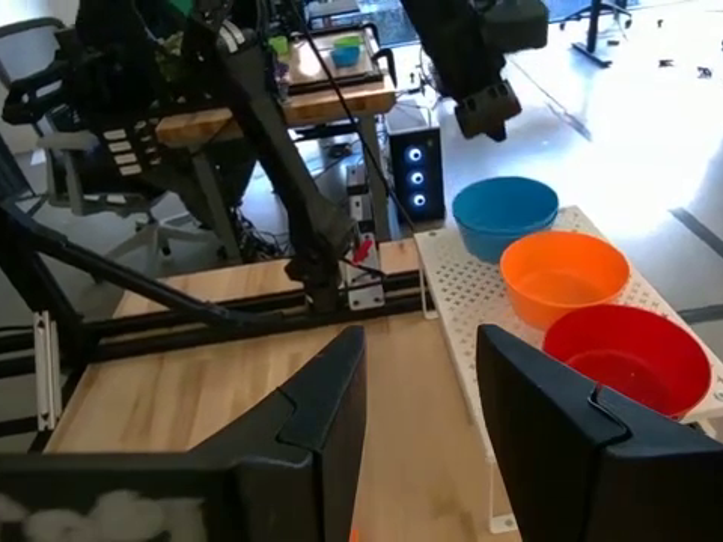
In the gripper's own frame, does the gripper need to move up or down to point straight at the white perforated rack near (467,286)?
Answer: Down.
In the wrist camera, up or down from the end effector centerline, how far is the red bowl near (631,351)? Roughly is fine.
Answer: 0.16 meters down.
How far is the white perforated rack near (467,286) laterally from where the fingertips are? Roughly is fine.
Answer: 0.08 meters to the right.
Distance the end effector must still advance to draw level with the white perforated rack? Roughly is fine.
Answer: 0.40 meters.
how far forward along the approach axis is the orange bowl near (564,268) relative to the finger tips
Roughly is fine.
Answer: 0.38 meters.
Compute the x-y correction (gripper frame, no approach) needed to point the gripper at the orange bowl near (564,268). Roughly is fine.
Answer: 0.17 meters to the right; 0.13 meters down.
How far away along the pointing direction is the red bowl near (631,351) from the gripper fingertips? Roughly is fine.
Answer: 0.27 meters.
